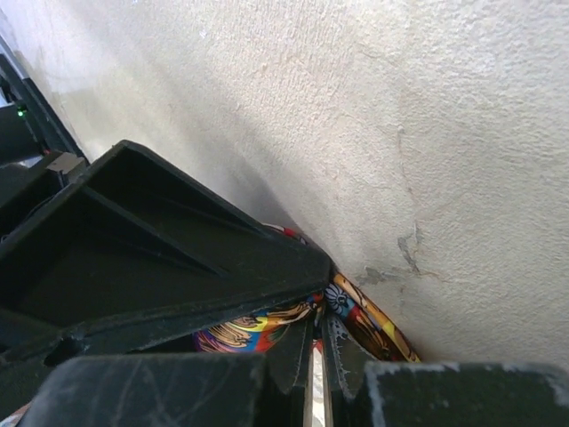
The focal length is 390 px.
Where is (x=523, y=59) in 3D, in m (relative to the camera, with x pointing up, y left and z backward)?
(0.027, -0.041, -0.062)

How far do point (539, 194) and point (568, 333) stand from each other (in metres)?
0.03

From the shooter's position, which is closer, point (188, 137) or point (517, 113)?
point (517, 113)

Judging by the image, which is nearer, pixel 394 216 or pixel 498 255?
pixel 498 255

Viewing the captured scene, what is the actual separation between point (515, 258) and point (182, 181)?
98 millimetres

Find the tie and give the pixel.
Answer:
[368,316]

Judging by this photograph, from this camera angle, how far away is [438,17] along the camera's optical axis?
0.234 ft

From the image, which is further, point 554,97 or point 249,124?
point 249,124

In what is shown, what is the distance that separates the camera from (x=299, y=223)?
0.14 metres

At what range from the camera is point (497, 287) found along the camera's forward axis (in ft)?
0.28

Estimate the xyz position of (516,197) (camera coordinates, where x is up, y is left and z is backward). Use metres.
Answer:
(0.003, -0.047, -0.074)

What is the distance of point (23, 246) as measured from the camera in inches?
3.93

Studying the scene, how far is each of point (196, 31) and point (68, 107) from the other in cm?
28.5

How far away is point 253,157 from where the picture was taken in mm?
150

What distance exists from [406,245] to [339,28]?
59 millimetres

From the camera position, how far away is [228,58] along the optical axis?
134 millimetres

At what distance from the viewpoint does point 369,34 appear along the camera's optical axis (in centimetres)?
8.5

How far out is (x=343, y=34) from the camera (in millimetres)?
91
